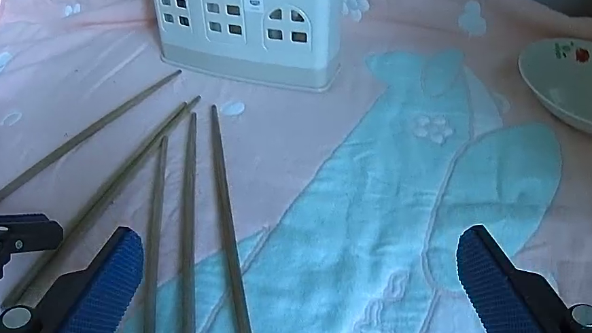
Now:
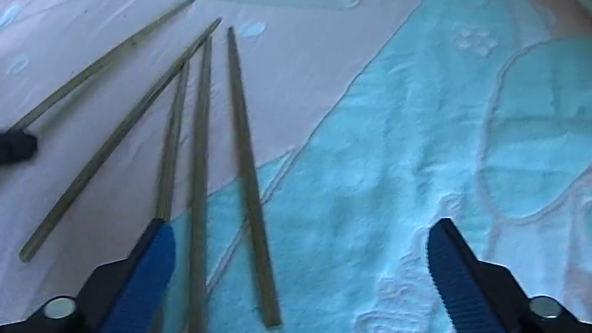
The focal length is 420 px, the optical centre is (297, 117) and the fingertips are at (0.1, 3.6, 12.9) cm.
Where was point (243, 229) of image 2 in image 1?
[225, 294]
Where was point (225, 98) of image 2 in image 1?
[209, 176]
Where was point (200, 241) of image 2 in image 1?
[189, 303]
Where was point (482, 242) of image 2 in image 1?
[424, 312]
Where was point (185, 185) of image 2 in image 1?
[175, 253]
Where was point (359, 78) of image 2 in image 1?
[327, 164]
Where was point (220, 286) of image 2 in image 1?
out of view
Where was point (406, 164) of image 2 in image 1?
[363, 244]
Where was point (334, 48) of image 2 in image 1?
[305, 133]
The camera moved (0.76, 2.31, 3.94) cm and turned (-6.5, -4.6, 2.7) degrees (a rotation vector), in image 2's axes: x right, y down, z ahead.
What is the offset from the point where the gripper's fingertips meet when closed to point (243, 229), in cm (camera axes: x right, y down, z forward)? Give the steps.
Same point in image 1: (225, 294)
Lens distortion: too large to triangulate
Depth ~ 19.0 cm
Right of the camera ~ -2.5 cm
Down from the camera ~ 5.3 cm
Offset = (right, down, depth) - fingertips = (-2.5, 5.3, 19.0) - (0.1, 3.6, 12.9) = (-2.6, 1.7, 6.1) cm
Between the fingers? no
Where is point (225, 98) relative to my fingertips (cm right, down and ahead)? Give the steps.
Same point in image 1: (209, 176)
Lens distortion: too large to triangulate
Depth ~ 26.5 cm
Right of the camera = (x - centre x) * depth / focal length = (225 - 297) * 26.5 / 420 = -4.5 cm
Down from the camera = (y - centre y) * depth / focal length = (98 - 117) * 26.5 / 420 = -1.2 cm
Offset = (right, down, depth) - fingertips = (-4.5, -1.2, 26.5) - (0.1, 3.6, 12.9) = (-4.6, -4.8, 13.6) cm
Between the fingers? no
